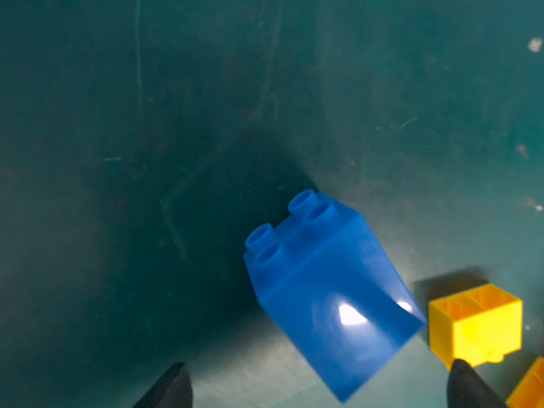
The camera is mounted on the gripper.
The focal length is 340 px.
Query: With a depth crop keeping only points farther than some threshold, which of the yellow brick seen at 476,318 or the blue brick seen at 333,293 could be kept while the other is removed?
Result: The yellow brick
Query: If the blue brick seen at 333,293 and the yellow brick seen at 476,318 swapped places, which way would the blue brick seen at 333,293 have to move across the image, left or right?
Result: Right
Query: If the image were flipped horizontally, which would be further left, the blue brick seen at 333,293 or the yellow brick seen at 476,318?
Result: The yellow brick
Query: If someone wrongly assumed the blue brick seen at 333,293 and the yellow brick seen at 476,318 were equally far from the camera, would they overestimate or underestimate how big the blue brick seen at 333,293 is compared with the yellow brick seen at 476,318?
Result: Overestimate
